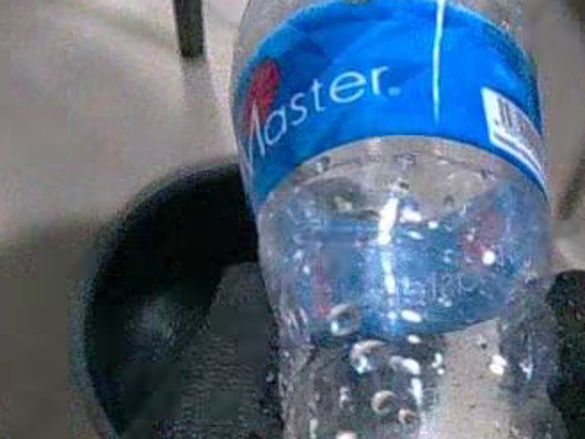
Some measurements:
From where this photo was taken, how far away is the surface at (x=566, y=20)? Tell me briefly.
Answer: Its depth is about 33.6in.
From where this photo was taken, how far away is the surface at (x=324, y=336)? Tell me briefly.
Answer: Its depth is about 3.0in.
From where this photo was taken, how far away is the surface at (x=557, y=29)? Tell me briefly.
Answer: Its depth is about 33.4in.
